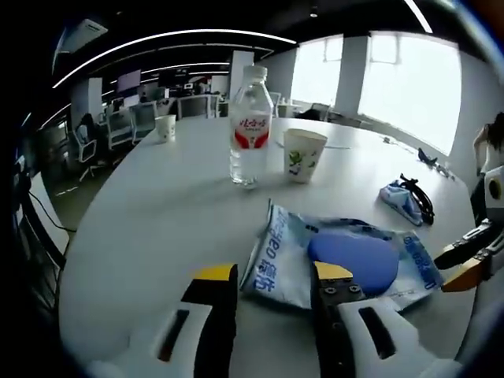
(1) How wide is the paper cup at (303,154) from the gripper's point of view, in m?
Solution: 0.056m
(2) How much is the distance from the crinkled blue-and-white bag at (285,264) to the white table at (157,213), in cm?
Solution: About 16.9cm.
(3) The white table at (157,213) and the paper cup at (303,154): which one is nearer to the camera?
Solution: Closer: the white table
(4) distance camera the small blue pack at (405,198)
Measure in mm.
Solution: Somewhere near 223mm.
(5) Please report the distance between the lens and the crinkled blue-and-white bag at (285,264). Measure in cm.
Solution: I'd estimate 13.5cm.
